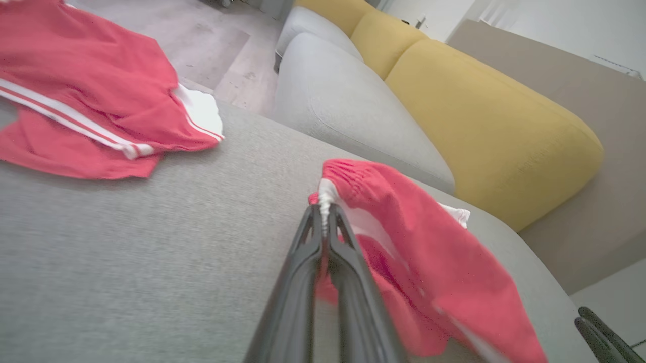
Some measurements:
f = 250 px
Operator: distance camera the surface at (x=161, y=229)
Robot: 17.8 cm.
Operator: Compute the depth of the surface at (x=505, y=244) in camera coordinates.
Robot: 50.6 cm.
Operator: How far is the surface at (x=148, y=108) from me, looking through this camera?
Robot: 21.5 cm.
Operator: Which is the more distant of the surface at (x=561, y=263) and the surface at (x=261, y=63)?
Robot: The surface at (x=261, y=63).
